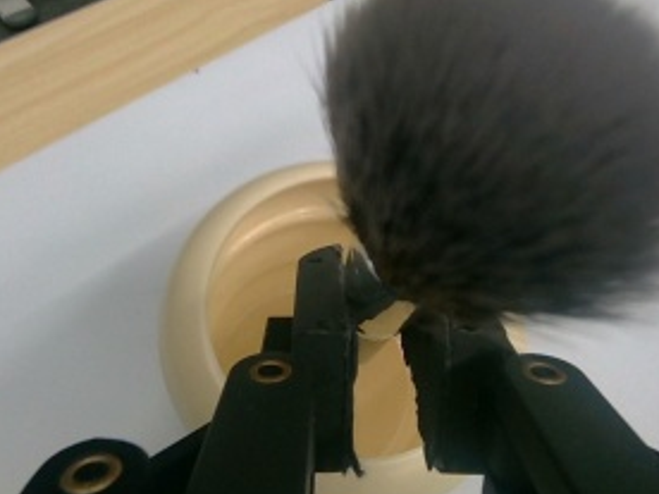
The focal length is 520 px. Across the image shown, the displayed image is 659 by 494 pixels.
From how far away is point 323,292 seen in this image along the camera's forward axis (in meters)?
0.094

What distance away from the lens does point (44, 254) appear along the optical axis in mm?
232

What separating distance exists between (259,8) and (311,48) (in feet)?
0.222

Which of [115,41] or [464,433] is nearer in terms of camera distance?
[464,433]

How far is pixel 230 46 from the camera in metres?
0.331

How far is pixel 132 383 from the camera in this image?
0.212m

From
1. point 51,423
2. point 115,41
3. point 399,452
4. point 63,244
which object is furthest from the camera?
point 115,41

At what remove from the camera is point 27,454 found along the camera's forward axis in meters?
0.195

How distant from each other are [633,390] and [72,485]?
255 mm

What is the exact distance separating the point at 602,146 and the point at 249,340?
169 mm

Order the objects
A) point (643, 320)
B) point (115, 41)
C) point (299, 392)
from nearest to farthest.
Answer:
1. point (299, 392)
2. point (643, 320)
3. point (115, 41)

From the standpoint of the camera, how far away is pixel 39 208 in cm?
24.1

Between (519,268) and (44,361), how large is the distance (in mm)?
210

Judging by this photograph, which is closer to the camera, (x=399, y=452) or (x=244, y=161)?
(x=399, y=452)

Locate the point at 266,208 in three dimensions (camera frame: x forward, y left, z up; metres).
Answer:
(0.157, 0.019, 0.011)

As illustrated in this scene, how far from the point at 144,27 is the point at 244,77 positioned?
0.088m

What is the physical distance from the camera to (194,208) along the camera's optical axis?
252 millimetres

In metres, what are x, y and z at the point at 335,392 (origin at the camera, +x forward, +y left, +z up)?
(0.079, -0.001, -0.022)

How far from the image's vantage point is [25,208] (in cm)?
24.0

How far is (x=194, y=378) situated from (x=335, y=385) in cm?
5.6

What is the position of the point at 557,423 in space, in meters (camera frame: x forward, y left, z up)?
(0.062, -0.028, -0.021)

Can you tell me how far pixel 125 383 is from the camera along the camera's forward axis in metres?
0.211

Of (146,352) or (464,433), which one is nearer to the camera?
(464,433)
